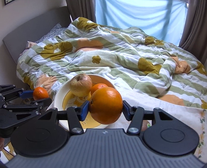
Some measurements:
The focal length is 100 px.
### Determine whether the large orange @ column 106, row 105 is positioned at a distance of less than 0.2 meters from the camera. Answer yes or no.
Yes.

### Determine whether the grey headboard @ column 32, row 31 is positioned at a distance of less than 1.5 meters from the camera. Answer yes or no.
Yes.

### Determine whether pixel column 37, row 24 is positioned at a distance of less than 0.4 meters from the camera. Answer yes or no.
No.

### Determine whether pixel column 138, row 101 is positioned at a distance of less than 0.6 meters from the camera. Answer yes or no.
Yes.

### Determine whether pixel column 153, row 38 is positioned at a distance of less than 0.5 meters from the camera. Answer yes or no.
No.

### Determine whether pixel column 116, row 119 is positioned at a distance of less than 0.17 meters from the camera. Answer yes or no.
Yes.

